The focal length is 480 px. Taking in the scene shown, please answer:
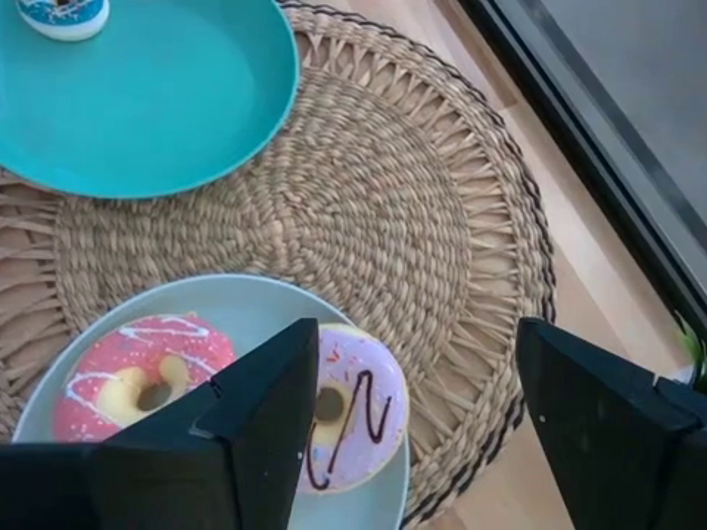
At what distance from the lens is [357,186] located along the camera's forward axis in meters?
0.322

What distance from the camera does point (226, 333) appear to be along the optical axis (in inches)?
10.46

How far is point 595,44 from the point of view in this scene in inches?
71.59

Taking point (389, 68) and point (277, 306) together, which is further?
point (389, 68)

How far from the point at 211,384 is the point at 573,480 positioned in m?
0.065

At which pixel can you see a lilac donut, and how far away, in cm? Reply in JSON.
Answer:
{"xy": [349, 405], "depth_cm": 23.3}

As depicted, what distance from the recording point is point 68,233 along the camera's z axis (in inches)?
11.01

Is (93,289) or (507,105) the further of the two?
(507,105)

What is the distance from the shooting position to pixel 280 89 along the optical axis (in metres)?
0.315

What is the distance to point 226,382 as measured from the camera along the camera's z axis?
7.5 cm

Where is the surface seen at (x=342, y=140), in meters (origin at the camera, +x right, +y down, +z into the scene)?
(-0.007, -0.086, 0.333)

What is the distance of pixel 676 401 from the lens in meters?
0.066

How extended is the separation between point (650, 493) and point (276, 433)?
53 mm

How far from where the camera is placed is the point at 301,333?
0.097 m

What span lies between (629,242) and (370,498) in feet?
0.879

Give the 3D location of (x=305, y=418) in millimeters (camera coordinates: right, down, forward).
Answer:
(-9, 28, 89)

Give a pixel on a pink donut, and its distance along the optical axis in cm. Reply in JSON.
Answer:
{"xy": [143, 386], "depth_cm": 23.4}

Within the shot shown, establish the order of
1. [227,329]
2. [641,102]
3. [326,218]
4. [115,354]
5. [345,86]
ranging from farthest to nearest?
[641,102], [345,86], [326,218], [227,329], [115,354]

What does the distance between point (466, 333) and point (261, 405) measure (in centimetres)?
25.1

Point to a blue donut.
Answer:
(62, 15)
